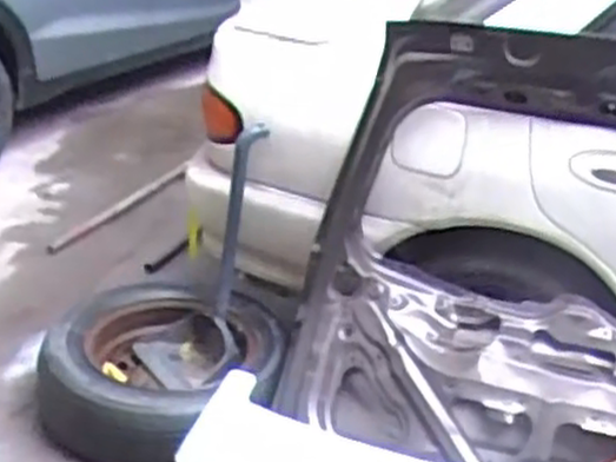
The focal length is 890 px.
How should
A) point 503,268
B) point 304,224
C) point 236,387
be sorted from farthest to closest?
point 304,224, point 503,268, point 236,387

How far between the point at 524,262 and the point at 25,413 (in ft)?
3.852

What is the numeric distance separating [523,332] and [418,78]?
22.73 inches

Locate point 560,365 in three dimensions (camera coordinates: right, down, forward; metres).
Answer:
(0.520, 0.280, 1.804)

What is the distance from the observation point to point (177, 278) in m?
2.660

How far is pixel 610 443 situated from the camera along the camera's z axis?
5.687 ft

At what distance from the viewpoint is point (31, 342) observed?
2.309m

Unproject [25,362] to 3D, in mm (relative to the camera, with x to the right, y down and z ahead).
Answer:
(-671, 314, 2267)

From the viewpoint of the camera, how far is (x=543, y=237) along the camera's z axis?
1860mm

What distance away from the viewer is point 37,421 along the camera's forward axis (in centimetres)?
209.6

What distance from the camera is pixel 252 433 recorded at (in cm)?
158.9

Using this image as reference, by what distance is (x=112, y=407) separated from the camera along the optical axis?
6.441 ft

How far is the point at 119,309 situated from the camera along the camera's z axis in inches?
88.94

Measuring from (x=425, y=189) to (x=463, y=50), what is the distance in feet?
1.002

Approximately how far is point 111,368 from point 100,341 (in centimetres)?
7.1

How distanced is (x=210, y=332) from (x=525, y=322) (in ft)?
2.603

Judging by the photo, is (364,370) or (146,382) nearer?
(364,370)

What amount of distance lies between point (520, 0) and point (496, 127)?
26.2cm

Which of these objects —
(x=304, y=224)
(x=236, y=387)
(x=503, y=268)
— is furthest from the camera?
(x=304, y=224)

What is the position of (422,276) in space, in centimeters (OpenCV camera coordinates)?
(24.8, 9.8, 192.1)

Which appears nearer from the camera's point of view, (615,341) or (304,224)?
(615,341)

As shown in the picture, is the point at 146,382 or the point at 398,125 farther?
the point at 146,382

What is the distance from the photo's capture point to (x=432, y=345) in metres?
1.861
